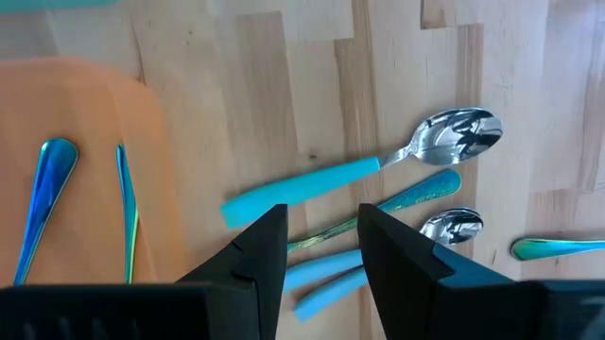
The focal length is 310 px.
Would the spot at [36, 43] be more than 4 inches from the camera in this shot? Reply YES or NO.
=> YES.
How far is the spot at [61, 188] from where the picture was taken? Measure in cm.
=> 19.5
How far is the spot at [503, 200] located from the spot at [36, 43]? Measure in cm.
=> 32.9
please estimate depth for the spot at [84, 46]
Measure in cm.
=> 17.9
